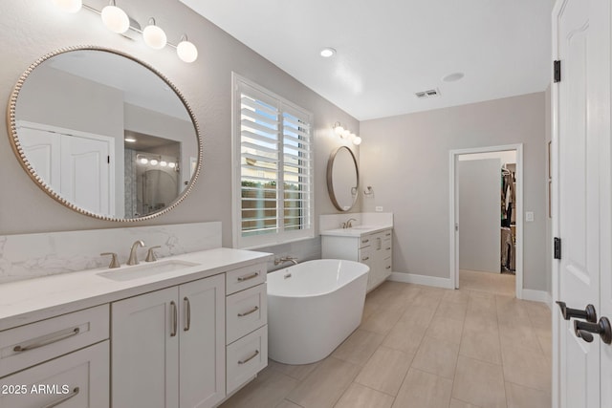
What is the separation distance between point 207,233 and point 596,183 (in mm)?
2097

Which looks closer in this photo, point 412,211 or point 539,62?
point 539,62

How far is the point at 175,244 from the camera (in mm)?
1882

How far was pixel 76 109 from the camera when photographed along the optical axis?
4.72 feet

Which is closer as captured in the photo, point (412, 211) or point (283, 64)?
point (283, 64)

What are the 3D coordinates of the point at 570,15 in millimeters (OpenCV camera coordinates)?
(1027, -732, 1058)

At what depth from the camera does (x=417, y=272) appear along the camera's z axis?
4.32 metres

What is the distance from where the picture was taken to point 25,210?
4.23 ft

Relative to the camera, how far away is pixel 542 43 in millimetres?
2457

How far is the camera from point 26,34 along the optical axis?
1.30 metres

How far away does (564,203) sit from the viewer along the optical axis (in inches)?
44.6

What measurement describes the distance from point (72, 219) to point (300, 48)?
2239 millimetres

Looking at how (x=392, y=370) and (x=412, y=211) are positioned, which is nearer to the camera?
(x=392, y=370)

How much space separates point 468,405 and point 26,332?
89.1 inches

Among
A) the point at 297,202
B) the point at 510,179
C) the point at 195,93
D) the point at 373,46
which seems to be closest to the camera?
the point at 195,93

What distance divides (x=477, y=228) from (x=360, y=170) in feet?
8.12

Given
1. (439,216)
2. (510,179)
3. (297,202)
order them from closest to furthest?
(297,202)
(439,216)
(510,179)

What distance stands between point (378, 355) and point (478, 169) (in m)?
4.23

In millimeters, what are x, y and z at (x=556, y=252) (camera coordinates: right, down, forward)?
(1122, 219, 1222)

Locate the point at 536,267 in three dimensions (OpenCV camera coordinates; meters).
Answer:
(3.03, 0.83, 3.57)

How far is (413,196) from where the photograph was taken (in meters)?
4.34

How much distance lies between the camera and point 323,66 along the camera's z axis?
9.48 feet

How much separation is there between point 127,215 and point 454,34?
2.88m
